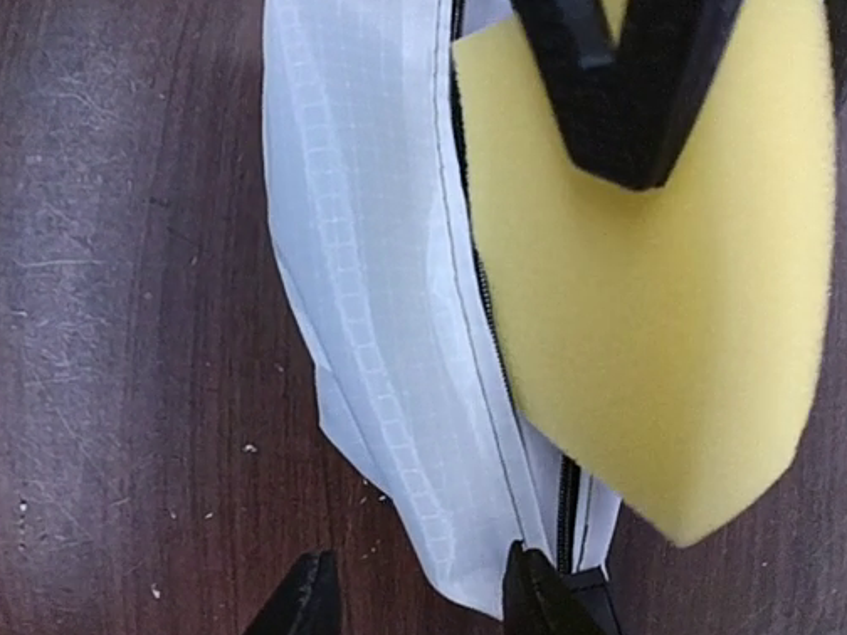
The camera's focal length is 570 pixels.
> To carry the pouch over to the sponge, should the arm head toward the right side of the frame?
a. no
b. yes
b
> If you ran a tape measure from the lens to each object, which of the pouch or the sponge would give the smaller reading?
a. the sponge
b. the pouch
a
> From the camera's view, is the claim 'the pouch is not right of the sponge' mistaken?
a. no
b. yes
a
